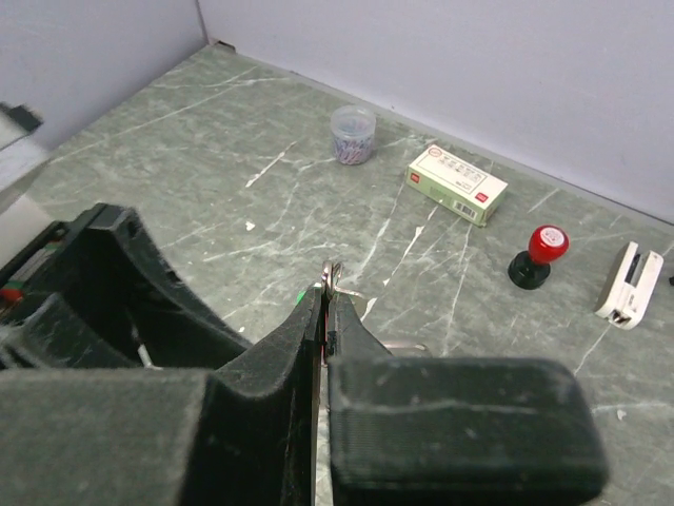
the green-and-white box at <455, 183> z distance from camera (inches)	19.7
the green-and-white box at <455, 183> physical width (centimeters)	6.1
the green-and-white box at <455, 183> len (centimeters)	11.4
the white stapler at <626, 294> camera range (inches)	16.9
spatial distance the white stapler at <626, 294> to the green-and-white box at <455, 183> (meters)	0.217
